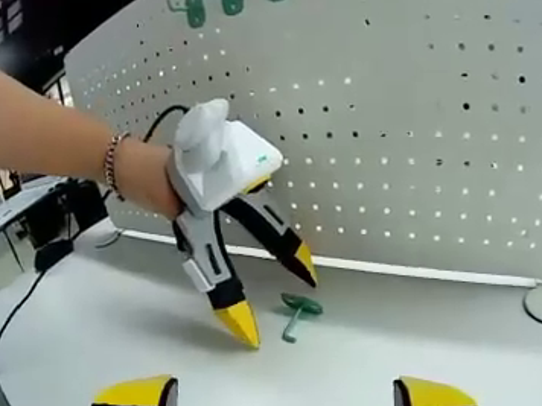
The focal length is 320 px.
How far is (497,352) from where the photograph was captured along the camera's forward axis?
197 millimetres

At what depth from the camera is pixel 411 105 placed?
0.252 metres

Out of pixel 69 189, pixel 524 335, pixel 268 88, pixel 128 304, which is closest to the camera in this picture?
pixel 524 335

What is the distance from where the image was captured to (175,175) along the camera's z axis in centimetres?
24.7

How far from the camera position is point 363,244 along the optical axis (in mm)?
336

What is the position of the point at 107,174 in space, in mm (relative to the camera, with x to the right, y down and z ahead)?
(-150, -29, 269)

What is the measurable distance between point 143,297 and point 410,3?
434mm

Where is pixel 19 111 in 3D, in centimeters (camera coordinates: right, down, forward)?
(-21.8, -8.5, 20.8)

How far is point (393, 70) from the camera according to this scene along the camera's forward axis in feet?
0.811

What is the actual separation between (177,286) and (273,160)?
0.235 metres

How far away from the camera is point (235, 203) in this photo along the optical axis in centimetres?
30.3

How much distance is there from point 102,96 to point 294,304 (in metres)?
0.429

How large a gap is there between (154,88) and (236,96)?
0.437 feet

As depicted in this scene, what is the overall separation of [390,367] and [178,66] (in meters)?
0.386

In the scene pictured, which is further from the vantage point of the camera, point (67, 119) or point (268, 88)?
point (268, 88)

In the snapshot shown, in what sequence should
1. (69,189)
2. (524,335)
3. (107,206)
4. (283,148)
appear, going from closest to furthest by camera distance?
(524,335) → (283,148) → (107,206) → (69,189)

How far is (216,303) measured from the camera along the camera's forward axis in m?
0.253

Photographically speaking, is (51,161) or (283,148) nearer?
(51,161)

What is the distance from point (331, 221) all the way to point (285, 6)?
0.228 metres

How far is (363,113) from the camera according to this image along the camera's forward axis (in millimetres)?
278

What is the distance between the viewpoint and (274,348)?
266mm

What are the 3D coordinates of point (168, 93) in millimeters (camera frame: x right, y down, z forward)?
(-131, -142, 381)

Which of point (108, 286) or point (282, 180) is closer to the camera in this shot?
point (282, 180)
